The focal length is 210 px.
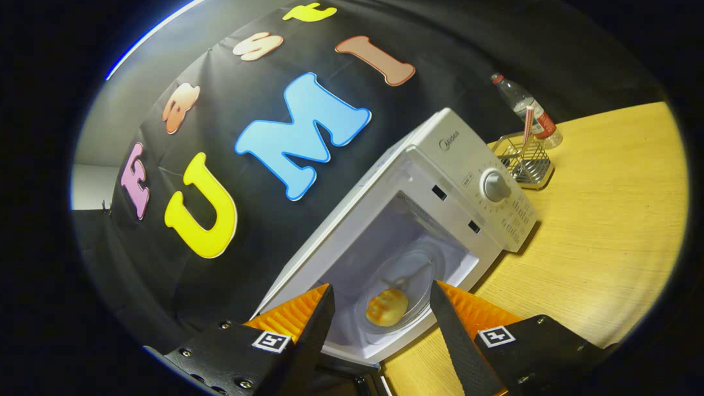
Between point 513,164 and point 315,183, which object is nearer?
point 513,164

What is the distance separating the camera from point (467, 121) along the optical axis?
1.802ft

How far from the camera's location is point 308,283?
0.670ft

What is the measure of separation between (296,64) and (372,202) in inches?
26.51

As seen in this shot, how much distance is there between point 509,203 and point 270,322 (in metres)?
0.27

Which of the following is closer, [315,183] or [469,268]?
[469,268]

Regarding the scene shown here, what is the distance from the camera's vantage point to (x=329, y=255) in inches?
7.99

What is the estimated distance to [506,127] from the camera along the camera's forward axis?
544 millimetres

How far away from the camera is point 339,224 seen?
0.653 feet

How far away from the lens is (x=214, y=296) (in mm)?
524

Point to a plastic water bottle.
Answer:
(545, 123)

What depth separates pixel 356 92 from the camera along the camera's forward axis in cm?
55.6

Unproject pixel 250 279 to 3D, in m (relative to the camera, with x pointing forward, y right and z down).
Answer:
(0.544, -0.315, 0.275)

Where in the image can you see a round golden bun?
[386, 307]

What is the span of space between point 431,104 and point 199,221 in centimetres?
83.6

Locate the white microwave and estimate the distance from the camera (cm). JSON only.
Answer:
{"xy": [460, 176], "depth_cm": 19.4}

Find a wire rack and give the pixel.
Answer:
(527, 163)

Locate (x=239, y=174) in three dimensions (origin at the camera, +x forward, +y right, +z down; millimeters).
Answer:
(561, -336, -79)

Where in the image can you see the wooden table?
(608, 233)

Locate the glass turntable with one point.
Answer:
[414,272]

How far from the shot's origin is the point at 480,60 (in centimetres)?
48.3

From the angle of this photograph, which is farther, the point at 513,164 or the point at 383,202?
the point at 513,164

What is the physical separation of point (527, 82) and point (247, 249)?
1.09m
